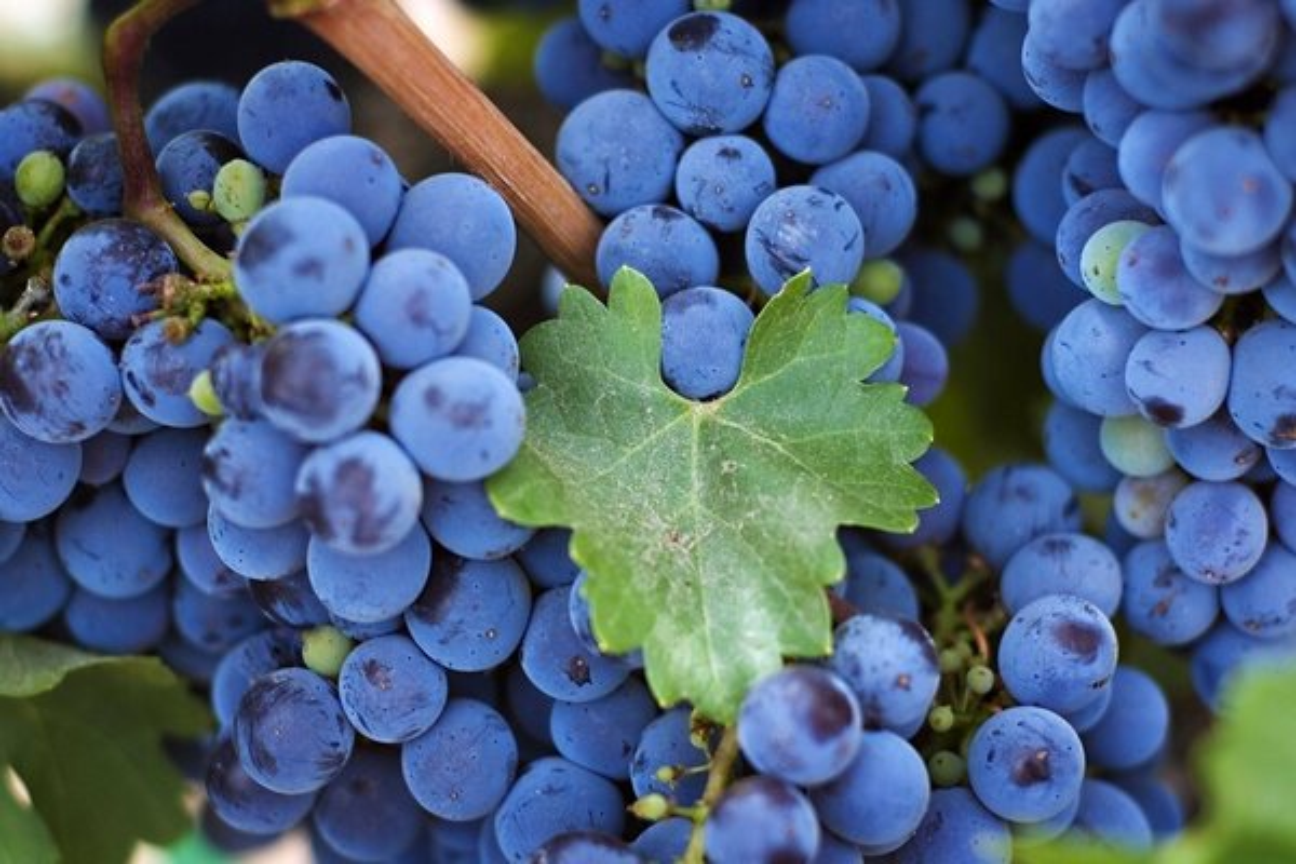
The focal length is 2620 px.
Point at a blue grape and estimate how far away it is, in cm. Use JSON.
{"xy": [459, 417], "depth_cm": 27.7}
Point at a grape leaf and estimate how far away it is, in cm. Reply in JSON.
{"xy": [713, 482], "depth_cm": 30.2}
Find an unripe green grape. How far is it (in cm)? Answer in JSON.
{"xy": [1107, 258], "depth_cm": 29.9}
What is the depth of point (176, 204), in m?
0.31
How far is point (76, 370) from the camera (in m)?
0.29
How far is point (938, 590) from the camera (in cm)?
33.1
